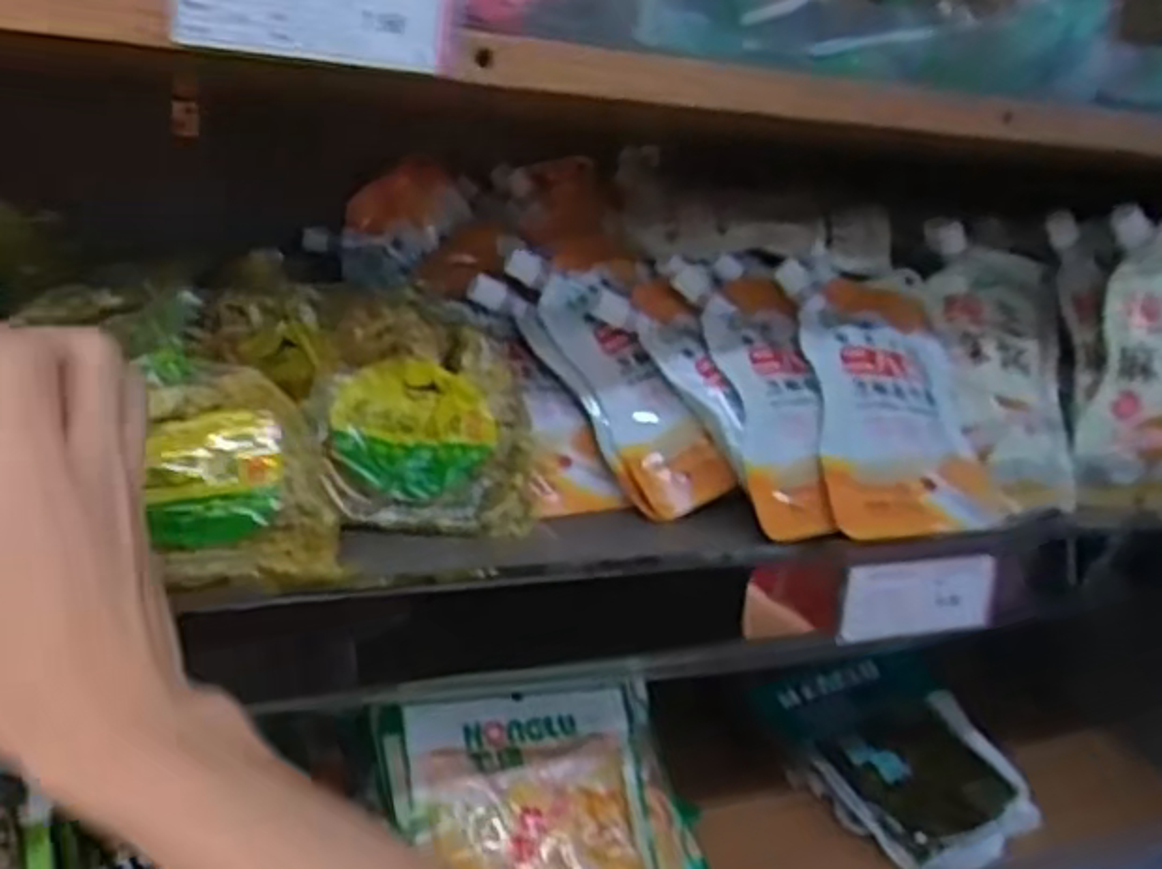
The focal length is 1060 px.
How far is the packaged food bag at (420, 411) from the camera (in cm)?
55.8
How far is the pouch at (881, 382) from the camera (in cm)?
63.7
